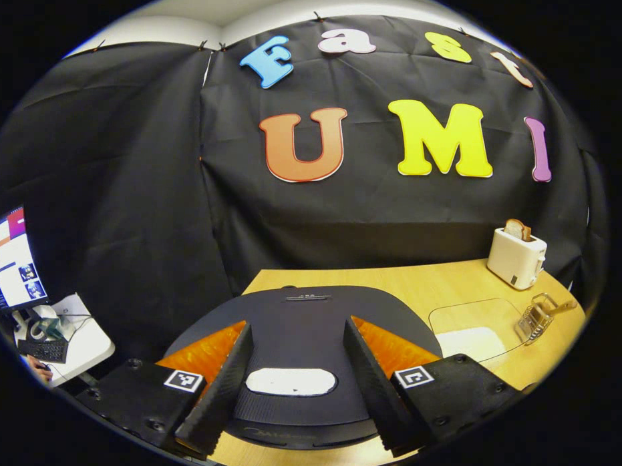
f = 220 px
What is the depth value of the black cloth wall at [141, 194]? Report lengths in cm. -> It's 53.6 centimetres away.
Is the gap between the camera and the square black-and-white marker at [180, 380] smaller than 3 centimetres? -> no
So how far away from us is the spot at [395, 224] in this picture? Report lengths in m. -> Depth: 0.624 metres.
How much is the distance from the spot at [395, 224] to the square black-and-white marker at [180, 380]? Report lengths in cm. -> Approximately 66.0 centimetres.
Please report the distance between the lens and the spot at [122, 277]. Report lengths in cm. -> Its depth is about 49.3 centimetres.
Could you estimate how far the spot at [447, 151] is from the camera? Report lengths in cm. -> 50.1 centimetres.
